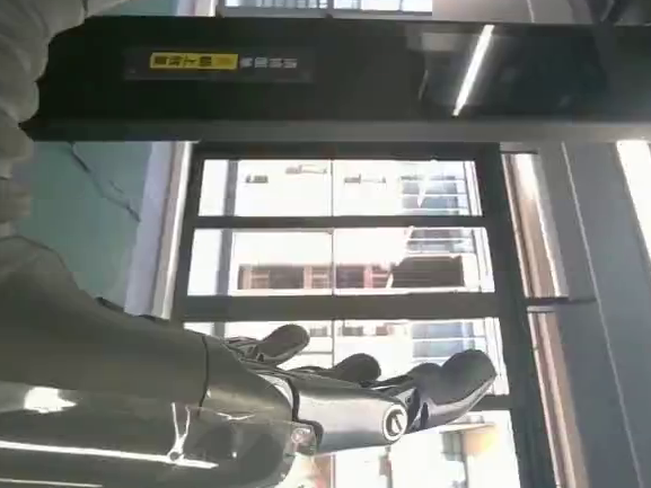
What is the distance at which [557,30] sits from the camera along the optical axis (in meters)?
0.53

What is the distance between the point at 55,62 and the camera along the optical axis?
0.54m

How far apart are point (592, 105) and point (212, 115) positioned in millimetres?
399

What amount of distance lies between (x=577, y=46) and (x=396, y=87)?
0.21 metres

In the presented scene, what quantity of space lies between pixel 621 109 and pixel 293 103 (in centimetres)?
34.5

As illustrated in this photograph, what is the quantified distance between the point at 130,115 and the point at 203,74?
0.09 m

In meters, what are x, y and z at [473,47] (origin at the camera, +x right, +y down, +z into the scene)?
(0.163, -0.217, 0.524)

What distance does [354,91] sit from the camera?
1.692 ft

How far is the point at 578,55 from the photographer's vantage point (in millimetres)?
515

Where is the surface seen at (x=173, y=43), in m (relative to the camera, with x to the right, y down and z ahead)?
(-0.166, -0.221, 0.546)

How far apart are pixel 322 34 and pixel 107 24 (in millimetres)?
238

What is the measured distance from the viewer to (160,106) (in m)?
0.52

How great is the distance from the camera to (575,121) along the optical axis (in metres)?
0.49

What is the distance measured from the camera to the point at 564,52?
517 mm

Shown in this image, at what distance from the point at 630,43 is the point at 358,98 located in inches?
12.45

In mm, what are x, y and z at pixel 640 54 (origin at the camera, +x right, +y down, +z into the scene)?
(351, -212, 512)

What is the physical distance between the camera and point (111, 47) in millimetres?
547

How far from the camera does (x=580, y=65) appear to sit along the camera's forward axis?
510 mm
